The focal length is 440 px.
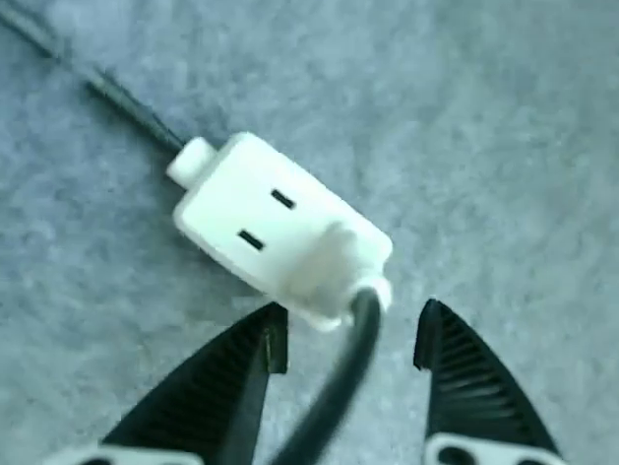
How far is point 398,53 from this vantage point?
0.121m

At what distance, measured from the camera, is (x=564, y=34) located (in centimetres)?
12.9

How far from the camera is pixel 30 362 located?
0.123 m

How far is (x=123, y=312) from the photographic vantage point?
0.125 m

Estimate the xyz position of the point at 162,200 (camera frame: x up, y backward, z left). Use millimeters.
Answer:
(9, -119, 39)

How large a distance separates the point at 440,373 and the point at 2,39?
124mm

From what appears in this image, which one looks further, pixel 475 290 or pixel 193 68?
pixel 475 290

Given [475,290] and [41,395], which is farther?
[475,290]

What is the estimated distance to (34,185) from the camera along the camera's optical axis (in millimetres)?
112

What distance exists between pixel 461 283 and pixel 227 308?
2.98 inches

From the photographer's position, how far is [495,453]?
0.075 metres

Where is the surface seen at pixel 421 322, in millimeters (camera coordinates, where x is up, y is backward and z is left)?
(-24, -117, -30)

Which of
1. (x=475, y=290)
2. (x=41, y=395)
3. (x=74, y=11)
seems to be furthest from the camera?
(x=475, y=290)

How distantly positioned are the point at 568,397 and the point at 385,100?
0.136 m

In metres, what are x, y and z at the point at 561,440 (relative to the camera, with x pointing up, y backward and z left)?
(-0.083, -0.176, -0.101)

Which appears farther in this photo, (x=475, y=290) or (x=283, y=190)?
(x=475, y=290)

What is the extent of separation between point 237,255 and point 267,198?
1.6 cm

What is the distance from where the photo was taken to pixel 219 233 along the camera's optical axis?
4.41 inches

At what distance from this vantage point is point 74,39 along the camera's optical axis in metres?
0.105

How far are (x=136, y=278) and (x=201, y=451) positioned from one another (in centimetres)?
6.0

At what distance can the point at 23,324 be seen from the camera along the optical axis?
0.120 metres

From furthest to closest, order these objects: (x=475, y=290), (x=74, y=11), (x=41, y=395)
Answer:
(x=475, y=290) > (x=41, y=395) > (x=74, y=11)

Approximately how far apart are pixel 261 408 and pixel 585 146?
4.99 inches
